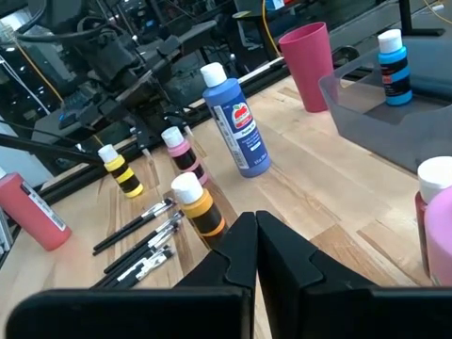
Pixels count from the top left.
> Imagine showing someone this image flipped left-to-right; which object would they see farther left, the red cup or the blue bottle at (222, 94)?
the red cup
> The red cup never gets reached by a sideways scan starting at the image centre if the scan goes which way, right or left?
left
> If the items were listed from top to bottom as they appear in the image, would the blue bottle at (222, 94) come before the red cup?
no
